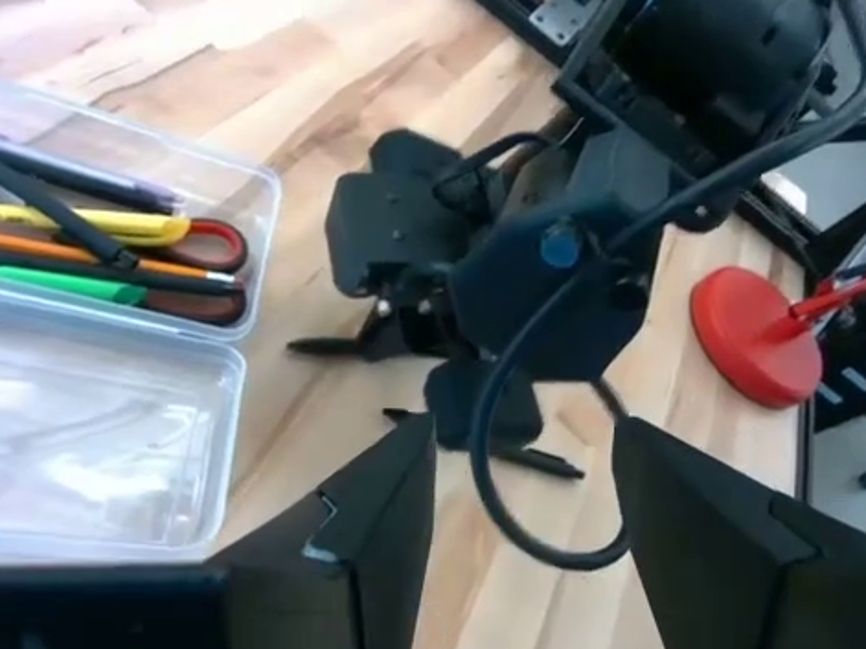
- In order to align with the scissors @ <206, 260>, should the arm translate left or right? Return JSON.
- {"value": "left"}
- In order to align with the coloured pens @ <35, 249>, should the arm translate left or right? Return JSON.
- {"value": "left"}
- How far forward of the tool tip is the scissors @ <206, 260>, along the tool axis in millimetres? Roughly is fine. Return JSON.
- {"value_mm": 269}
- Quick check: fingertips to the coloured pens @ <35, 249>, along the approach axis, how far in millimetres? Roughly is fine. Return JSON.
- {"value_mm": 216}
